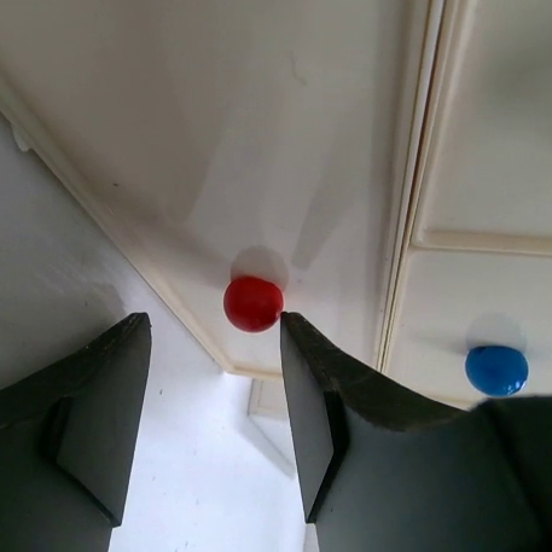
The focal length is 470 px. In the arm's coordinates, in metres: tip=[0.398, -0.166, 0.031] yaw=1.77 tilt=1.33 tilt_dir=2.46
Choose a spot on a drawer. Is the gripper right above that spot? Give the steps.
Drawer: at (544, 307)
Spot straight below the gripper: (210, 320)
Offset right in the image: about 0.000 m
Offset up in the image: about 0.012 m
Image right, in the arm's axes = (cos(yaw), sin(yaw)) = (cos(1.77), sin(1.77)) = (-0.198, 0.980)
Image up, in the arm's axes = (-sin(yaw), cos(yaw)) = (-0.980, -0.198)
Move = offset right * image right + offset up * image up = 0.000 * (-0.198, 0.980) + 0.012 * (-0.980, -0.198) = (-0.012, -0.002) m
Target = tip + move = (0.398, -0.166) + (-0.012, -0.002) = (0.386, -0.168) m
Length of the move = sqrt((-0.012)^2 + (-0.002)^2) = 0.012 m
Lined up (within 0.02 m)? 0.012 < 0.02, so yes
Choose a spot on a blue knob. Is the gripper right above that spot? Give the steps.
Blue knob: at (498, 370)
Spot straight below the gripper: (210, 320)
Offset right in the image: about 0.030 m
Offset up in the image: about -0.019 m
Image right, in the arm's axes = (cos(yaw), sin(yaw)) = (cos(1.77), sin(1.77)) = (-0.198, 0.980)
Image up, in the arm's axes = (-sin(yaw), cos(yaw)) = (-0.980, -0.198)
Move = offset right * image right + offset up * image up = 0.030 * (-0.198, 0.980) + (-0.019) * (-0.980, -0.198) = (0.013, 0.033) m
Target = tip + move = (0.398, -0.166) + (0.013, 0.033) = (0.411, -0.133) m
Length of the move = sqrt(0.013^2 + 0.033^2) = 0.035 m
Lined up (within 0.02 m)? 0.035 >= 0.02, so no
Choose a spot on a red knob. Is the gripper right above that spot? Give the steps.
Red knob: at (254, 301)
Spot straight below the gripper: (210, 320)
Offset right in the image: about 0.001 m
Offset up in the image: about 0.007 m
Image right, in the arm's axes = (cos(yaw), sin(yaw)) = (cos(1.77), sin(1.77)) = (-0.198, 0.980)
Image up, in the arm's axes = (-sin(yaw), cos(yaw)) = (-0.980, -0.198)
Move = offset right * image right + offset up * image up = 0.001 * (-0.198, 0.980) + 0.007 * (-0.980, -0.198) = (-0.007, 0.000) m
Target = tip + move = (0.398, -0.166) + (-0.007, 0.000) = (0.391, -0.166) m
Length of the move = sqrt((-0.007)^2 + 0.000^2) = 0.007 m
Lined up (within 0.02 m)? 0.007 < 0.02, so yes
